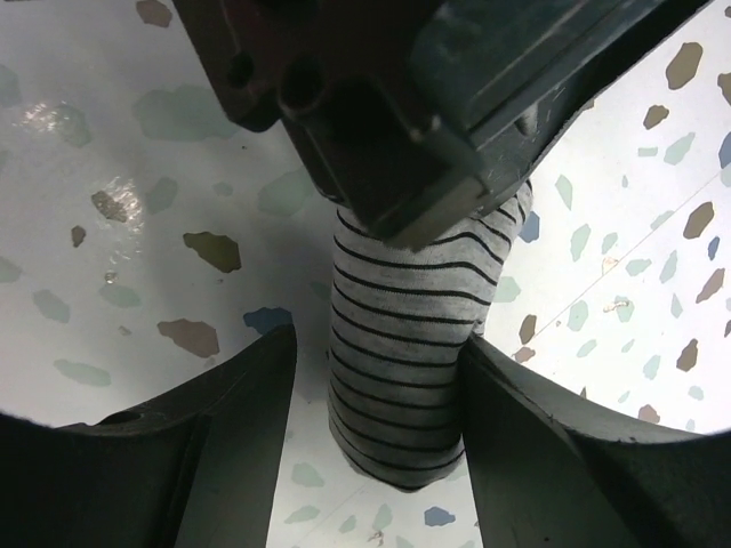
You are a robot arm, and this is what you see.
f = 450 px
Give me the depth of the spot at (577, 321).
8.0 in.
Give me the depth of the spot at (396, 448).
4.7 in.
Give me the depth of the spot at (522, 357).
7.8 in.
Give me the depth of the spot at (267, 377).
4.5 in.
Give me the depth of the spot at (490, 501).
3.9 in.
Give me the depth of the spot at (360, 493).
7.7 in.
